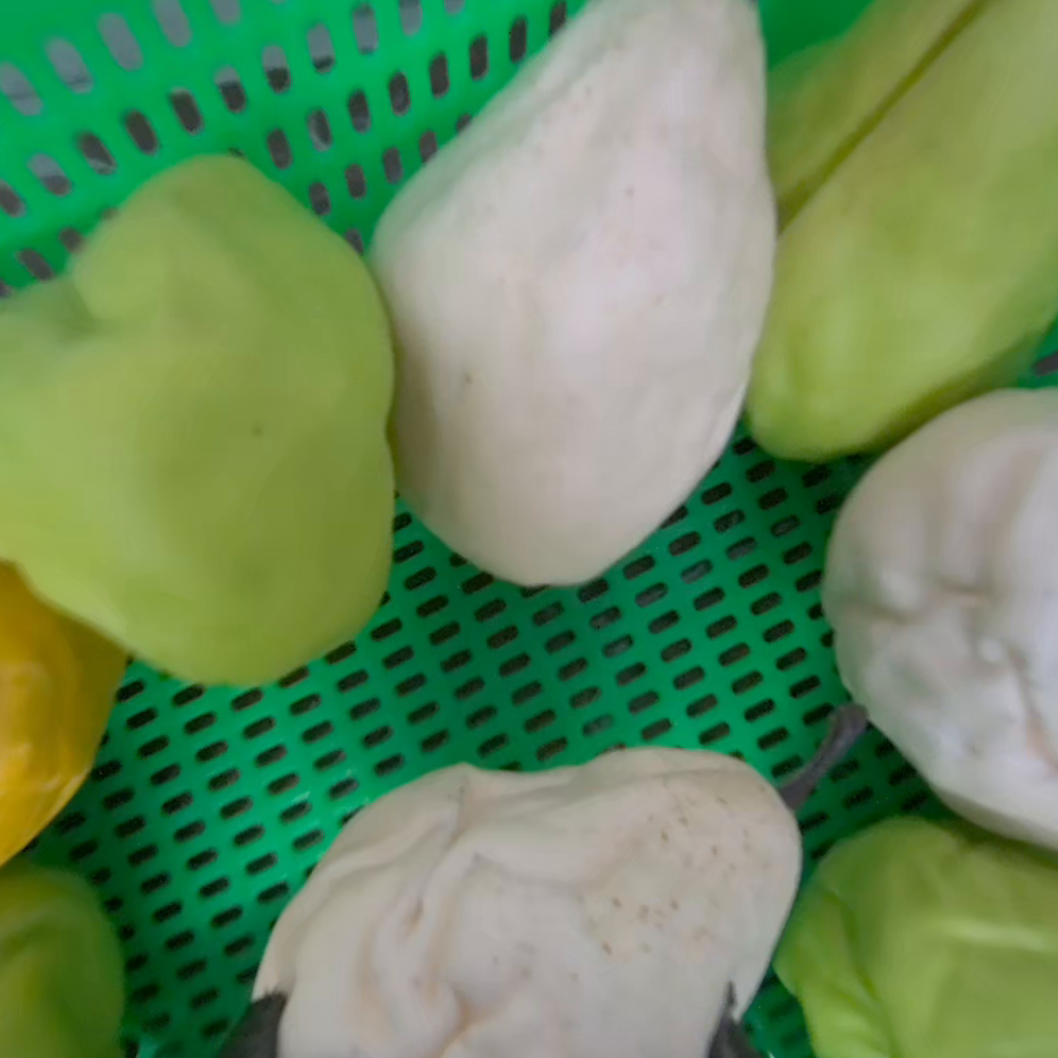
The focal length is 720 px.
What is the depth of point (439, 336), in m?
0.101
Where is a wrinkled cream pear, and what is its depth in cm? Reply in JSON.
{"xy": [529, 862], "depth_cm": 8.5}
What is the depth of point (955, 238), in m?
0.107
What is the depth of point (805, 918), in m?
0.137
